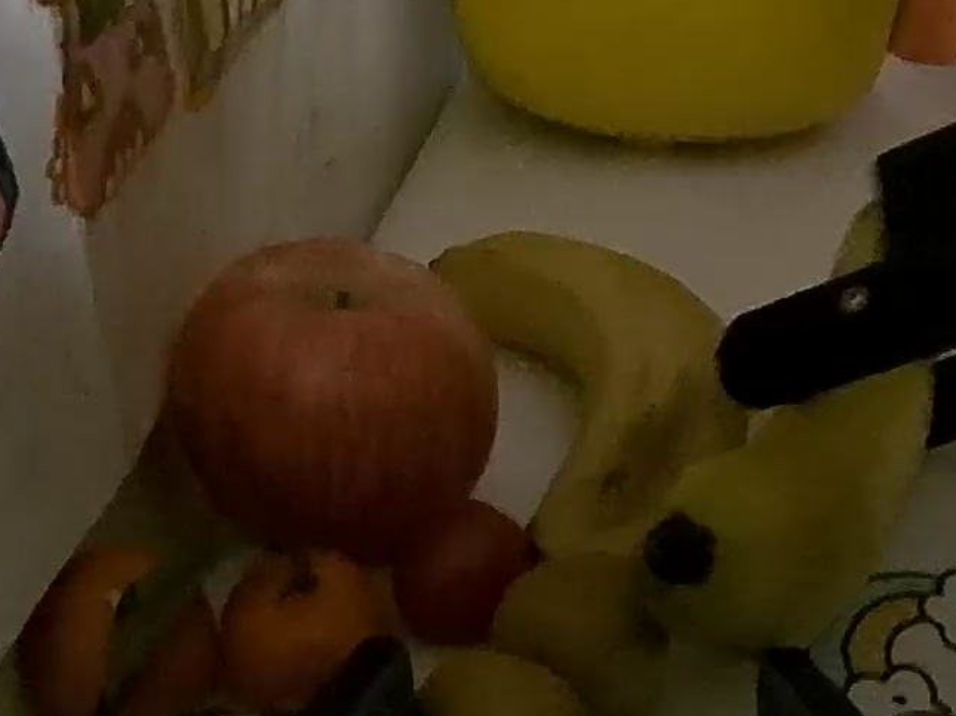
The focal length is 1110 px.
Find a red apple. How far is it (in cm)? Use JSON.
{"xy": [337, 393], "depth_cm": 19.0}
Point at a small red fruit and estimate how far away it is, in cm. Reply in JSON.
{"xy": [470, 572], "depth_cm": 19.5}
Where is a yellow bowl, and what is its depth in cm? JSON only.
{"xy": [663, 22], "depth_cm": 35.6}
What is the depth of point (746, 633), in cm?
18.1
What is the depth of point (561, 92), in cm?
39.0
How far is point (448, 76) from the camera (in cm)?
45.6
